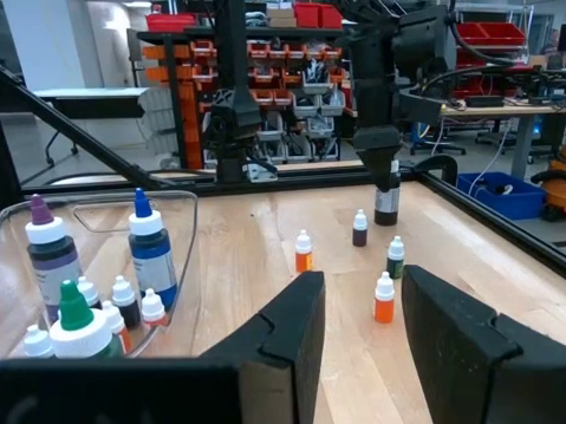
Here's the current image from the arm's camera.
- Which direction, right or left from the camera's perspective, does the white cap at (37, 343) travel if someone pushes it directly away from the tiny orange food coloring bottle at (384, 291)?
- left
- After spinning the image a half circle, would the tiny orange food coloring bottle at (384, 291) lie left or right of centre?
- left
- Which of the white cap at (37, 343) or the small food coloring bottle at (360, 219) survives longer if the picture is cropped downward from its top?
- the white cap
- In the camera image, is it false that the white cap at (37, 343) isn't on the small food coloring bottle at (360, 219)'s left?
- yes
